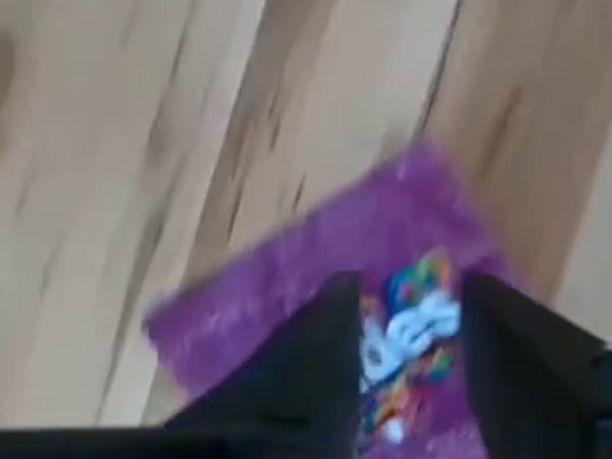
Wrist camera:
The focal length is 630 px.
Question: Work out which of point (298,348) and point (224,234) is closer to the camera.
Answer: point (298,348)

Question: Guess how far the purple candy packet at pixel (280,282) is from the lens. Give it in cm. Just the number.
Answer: 15.6

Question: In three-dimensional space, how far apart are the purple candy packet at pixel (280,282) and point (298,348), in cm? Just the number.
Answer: 8.1

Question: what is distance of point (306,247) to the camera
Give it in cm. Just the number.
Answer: 15.5

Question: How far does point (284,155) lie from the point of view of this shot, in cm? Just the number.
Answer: 15.4

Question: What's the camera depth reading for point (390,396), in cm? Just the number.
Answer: 14.3

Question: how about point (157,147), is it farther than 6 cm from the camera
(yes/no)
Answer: Yes.

